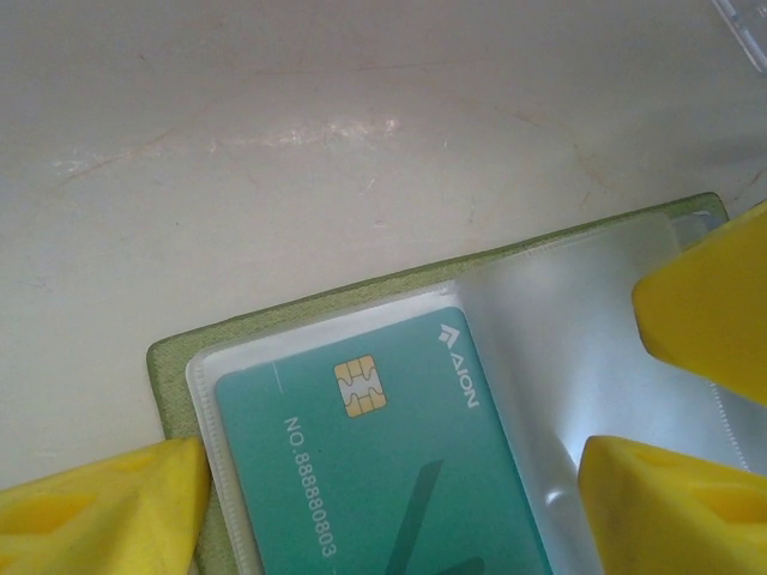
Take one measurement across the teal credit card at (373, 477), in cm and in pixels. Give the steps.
True size ≈ 5.2 cm
Edges: (249, 516), (503, 438)
Apparent size = √((503 − 249)² + (516 − 438)²) = 266 px
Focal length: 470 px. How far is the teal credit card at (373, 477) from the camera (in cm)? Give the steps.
Depth = focal length × true size ÷ apparent size = 470 × 5.2 ÷ 266 = 9.2 cm
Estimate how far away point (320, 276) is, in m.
0.110
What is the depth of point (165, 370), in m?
0.098
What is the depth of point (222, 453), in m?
0.092
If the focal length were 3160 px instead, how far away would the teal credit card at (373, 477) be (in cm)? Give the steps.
Depth = focal length × true size ÷ apparent size = 3160 × 5.2 ÷ 266 = 61.8 cm
